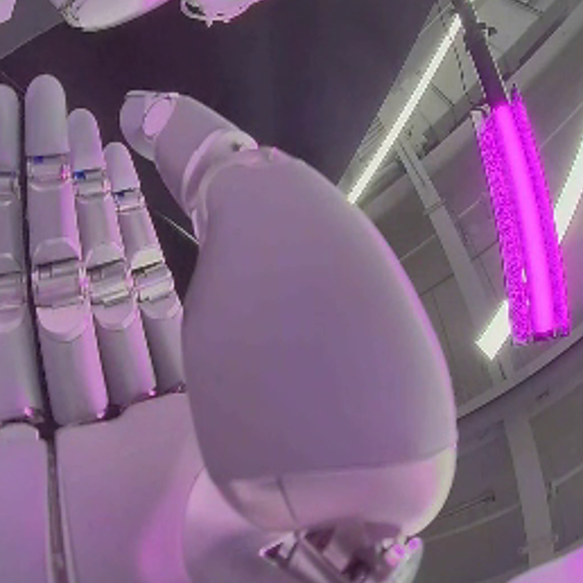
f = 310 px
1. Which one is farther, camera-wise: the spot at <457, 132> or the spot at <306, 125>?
When the spot at <457, 132> and the spot at <306, 125> are compared by camera distance, the farther is the spot at <457, 132>.
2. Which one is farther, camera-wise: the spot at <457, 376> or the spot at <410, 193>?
When the spot at <457, 376> and the spot at <410, 193> are compared by camera distance, the farther is the spot at <410, 193>.
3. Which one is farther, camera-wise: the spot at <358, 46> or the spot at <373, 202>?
When the spot at <358, 46> and the spot at <373, 202> are compared by camera distance, the farther is the spot at <373, 202>.
